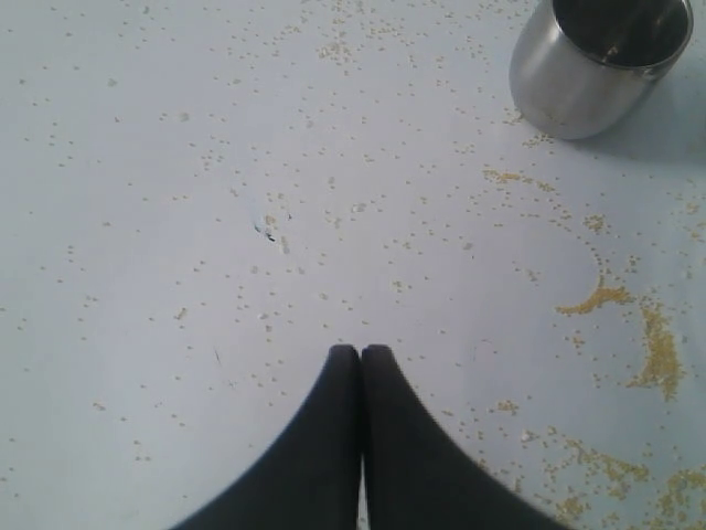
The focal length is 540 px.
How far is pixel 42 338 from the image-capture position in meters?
0.28

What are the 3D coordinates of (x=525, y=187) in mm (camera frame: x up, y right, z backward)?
(30, 98, -306)

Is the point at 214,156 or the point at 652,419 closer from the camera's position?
the point at 652,419

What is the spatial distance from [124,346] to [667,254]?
28.8cm

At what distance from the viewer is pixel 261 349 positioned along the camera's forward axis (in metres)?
0.28

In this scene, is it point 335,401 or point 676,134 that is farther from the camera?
point 676,134

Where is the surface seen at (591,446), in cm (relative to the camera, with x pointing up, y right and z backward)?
(-9.9, 11.5, -26.4)

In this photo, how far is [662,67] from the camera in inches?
9.72

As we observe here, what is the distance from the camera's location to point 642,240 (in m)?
0.30

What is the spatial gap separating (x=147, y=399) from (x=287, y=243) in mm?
103

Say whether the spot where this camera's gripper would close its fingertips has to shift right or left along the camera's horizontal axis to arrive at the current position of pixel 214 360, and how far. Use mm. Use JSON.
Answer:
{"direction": "left", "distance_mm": 70}

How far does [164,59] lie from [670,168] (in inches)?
11.83

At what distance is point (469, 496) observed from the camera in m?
0.07

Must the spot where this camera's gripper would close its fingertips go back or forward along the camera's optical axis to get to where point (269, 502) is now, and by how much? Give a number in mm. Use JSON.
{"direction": "back", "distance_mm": 56}

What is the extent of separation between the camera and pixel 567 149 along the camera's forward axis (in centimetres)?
31.4

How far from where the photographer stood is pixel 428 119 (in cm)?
31.9

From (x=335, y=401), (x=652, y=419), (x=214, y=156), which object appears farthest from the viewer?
(x=214, y=156)

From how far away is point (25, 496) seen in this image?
0.25 m

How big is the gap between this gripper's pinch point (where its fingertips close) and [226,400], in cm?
16.7

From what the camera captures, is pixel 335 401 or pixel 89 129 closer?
pixel 335 401

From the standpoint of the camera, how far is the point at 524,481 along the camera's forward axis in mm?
259

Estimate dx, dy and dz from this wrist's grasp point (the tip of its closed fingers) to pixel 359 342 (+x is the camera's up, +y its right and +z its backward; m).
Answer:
(-0.020, 0.002, -0.157)

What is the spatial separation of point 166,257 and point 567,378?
8.48 inches

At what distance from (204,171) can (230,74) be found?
65mm

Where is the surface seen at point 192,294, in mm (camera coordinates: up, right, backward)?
(-28, -83, -283)

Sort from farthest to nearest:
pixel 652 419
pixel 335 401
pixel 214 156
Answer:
pixel 214 156 > pixel 652 419 > pixel 335 401

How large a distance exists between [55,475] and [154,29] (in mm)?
252
